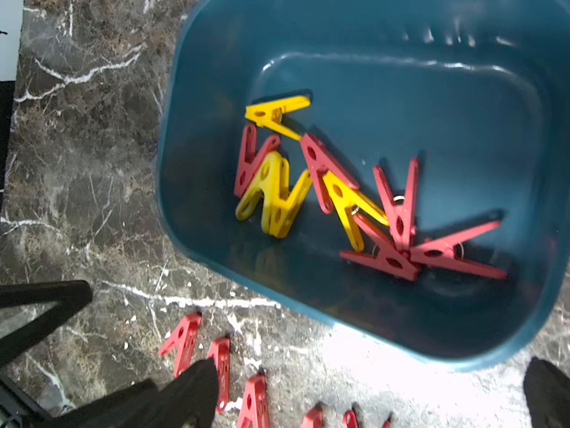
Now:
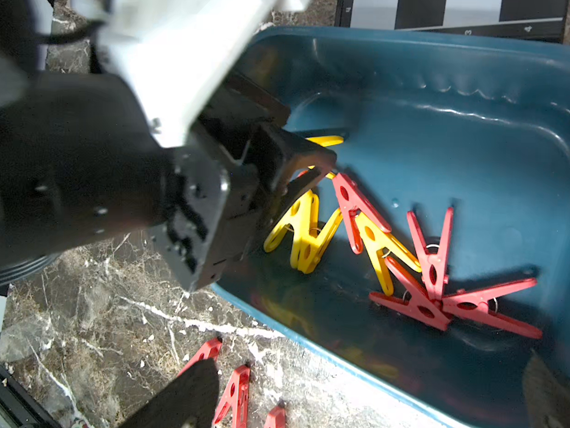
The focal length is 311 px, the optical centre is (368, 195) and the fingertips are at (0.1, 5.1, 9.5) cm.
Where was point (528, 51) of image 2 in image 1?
out of view
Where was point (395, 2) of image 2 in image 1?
out of view
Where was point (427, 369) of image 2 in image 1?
[401, 319]
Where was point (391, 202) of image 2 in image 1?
[359, 160]
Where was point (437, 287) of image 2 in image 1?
[404, 237]
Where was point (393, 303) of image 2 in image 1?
[363, 258]
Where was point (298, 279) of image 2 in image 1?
[271, 243]
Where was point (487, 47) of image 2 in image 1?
out of view
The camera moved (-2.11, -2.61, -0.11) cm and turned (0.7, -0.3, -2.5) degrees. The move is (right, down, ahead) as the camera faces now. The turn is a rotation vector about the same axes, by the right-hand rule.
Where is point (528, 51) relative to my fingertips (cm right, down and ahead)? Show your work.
In image 1: out of view, so can't triangulate
Estimated depth ≈ 13.5 cm
Right of the camera ≈ 7.0 cm
Down from the camera ≈ -5.8 cm
From the fingertips = (right, down, depth) - fingertips = (7.0, -5.8, 13.5) - (0.1, 5.1, 9.5) = (6.9, -10.9, 4.0) cm
Is that point where the fingertips would close? no
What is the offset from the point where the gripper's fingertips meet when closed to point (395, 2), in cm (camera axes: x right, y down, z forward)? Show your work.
In image 1: out of view, so can't triangulate
Estimated depth ≈ 20.2 cm
Right of the camera ≈ 1.8 cm
Down from the camera ≈ -11.7 cm
From the fingertips = (right, down, depth) - fingertips = (1.8, -11.7, 20.2) - (0.1, 5.1, 9.5) = (1.7, -16.8, 10.7) cm
Is that point where the fingertips would close? no
